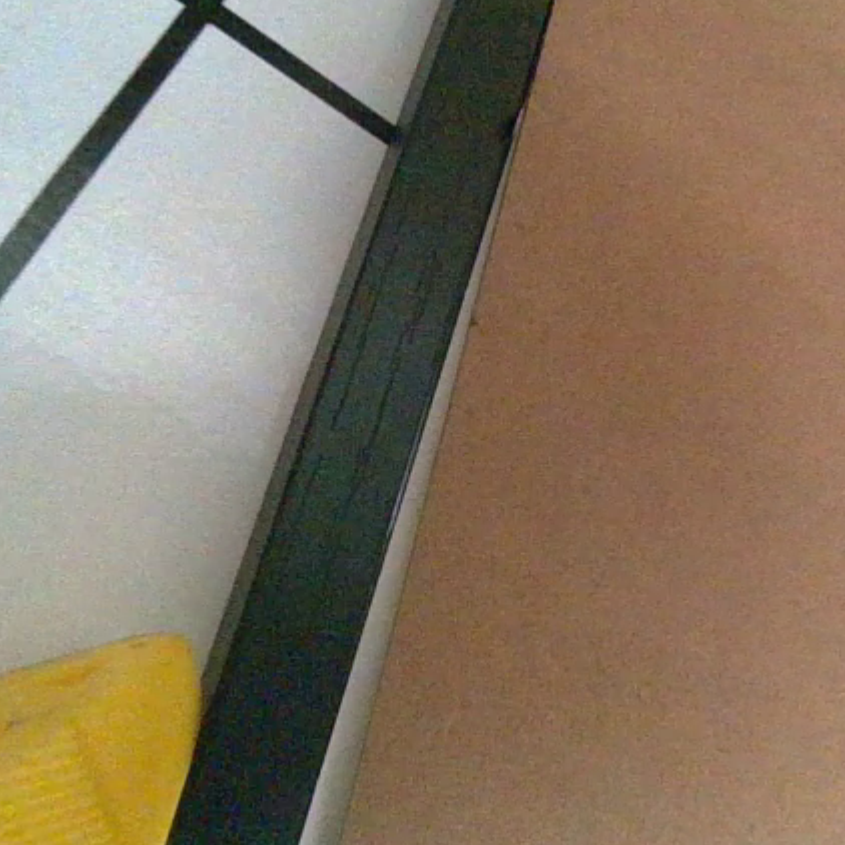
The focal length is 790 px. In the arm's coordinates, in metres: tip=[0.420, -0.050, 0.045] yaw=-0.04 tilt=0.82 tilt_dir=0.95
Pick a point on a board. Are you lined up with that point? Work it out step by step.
Board: at (805, 403)
Where the gripper would land if lowered vertically: (432, 645)
Offset right in the image ≈ 0.082 m
Offset up in the image ≈ 0.045 m
Image right, in the arm's axes = (cos(yaw), sin(yaw)) = (cos(-0.04), sin(-0.04)) = (0.999, -0.040)
Image up, in the arm's axes = (-sin(yaw), cos(yaw)) = (0.040, 0.999)
Move = offset right × image right + offset up × image up = 0.082 × (0.999, -0.040) + 0.045 × (0.040, 0.999) = (0.084, 0.042) m
Goal = tip + move = (0.420, -0.050) + (0.084, 0.042) = (0.504, -0.008) m
Distance to move = √(0.084² + 0.042²) = 0.094 m
Lined up (within 0.02 m)? 0.094 ≥ 0.02, so no
